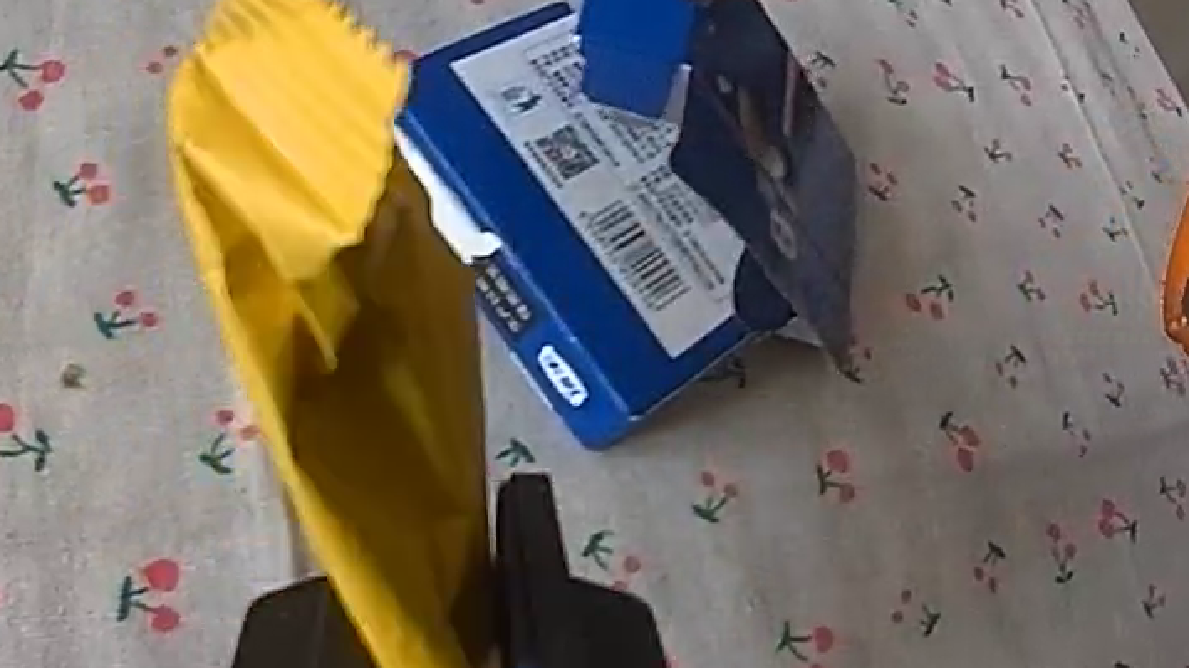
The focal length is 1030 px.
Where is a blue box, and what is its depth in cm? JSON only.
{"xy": [604, 272], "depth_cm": 21.1}
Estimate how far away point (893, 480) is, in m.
0.23
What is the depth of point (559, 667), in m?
0.08
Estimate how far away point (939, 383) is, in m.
0.25
